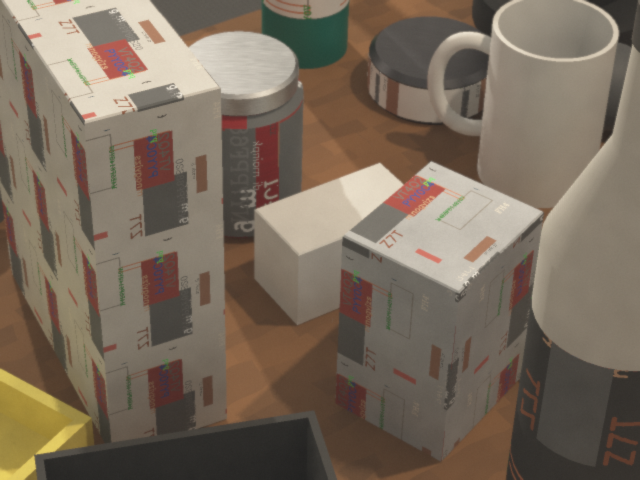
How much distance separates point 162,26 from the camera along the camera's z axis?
29.20 inches

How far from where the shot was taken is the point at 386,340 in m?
0.795

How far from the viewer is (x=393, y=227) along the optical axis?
30.71 inches

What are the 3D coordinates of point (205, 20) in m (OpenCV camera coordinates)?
(-0.178, -0.342, 2.501)

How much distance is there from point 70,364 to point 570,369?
294 mm

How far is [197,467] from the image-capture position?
746 millimetres

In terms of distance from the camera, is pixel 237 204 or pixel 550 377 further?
pixel 237 204

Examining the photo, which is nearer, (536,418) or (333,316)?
(536,418)

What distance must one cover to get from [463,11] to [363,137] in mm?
174

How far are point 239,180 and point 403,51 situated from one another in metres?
0.188

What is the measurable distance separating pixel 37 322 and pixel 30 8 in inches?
8.27

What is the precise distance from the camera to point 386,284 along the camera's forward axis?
0.773m

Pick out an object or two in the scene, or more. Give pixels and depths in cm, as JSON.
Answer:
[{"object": "mug", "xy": [536, 95], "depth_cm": 93.2}, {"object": "can", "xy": [409, 70], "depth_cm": 103.2}]

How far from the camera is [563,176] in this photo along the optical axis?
0.969 metres

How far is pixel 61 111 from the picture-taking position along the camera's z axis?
0.712 metres

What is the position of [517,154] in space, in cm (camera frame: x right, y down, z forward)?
(11.8, -5.1, 96.2)

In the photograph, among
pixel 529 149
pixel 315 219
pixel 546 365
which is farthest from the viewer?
pixel 529 149

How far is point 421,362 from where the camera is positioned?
0.787 metres
